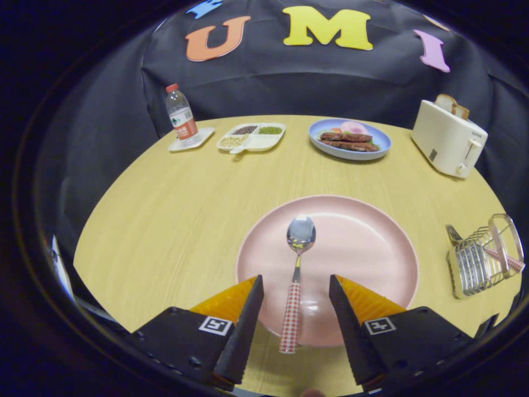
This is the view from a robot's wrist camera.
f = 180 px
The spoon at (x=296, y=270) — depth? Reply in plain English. It's 0.176 m away.
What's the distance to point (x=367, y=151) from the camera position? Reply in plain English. The depth is 0.299 m.
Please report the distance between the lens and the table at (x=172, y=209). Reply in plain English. About 0.287 m from the camera.
